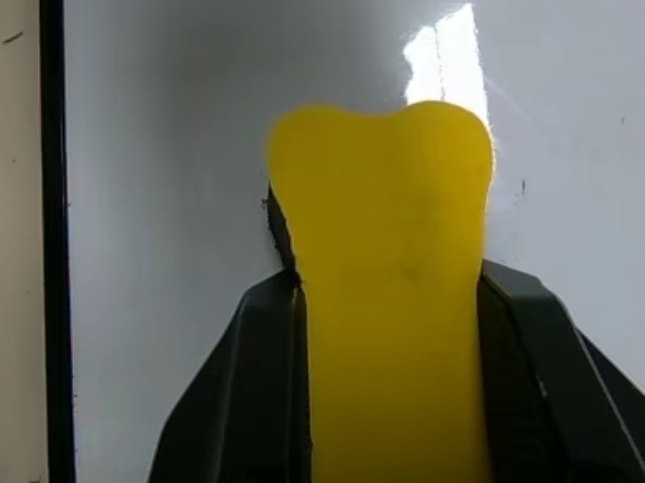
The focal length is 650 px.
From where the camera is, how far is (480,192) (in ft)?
0.293

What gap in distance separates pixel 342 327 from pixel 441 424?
1.7 cm

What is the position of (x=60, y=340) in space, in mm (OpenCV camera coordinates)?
(-46, 18, 115)

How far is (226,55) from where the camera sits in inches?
4.68

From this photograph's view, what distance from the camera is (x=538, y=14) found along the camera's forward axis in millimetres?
117

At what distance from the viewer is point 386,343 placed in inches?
3.31

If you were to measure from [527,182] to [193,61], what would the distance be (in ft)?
0.209

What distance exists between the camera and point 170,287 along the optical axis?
115mm

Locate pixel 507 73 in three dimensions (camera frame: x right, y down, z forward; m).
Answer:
(0.033, -0.030, 0.116)

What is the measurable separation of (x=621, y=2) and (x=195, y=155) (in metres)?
0.082

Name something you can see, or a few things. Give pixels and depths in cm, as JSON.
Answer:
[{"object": "yellow eraser", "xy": [383, 330], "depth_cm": 8.5}]

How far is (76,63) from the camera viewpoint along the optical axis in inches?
4.73

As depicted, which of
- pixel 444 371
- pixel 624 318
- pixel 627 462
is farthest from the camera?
pixel 624 318

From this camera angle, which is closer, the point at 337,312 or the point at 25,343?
the point at 337,312

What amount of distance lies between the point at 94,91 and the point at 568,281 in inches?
3.59

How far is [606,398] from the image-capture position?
0.067 meters

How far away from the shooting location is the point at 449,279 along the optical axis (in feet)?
0.282

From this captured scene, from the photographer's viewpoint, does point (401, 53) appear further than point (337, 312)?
Yes
